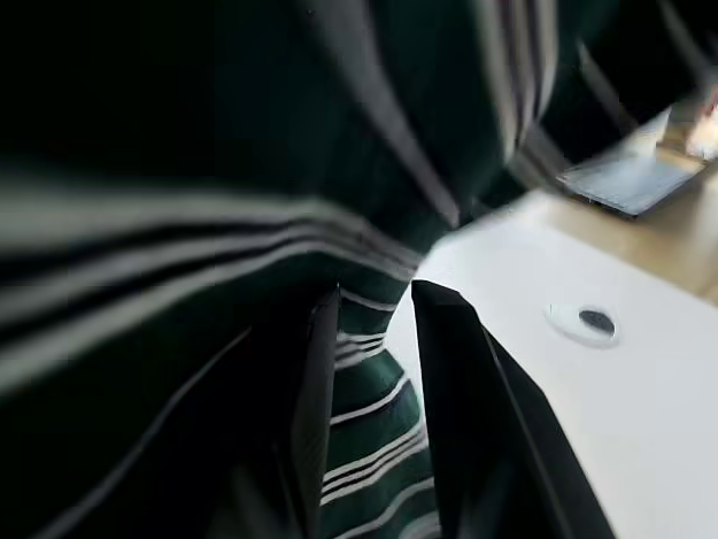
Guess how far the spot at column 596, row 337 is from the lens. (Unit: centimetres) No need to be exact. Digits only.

29

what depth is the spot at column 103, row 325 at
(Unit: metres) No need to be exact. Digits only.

0.06

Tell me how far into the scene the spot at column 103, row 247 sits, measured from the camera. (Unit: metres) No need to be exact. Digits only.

0.06

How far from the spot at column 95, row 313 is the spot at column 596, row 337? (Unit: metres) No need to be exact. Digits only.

0.34

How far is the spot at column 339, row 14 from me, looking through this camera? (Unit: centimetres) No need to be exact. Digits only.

6

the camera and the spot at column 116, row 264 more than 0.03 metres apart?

Yep

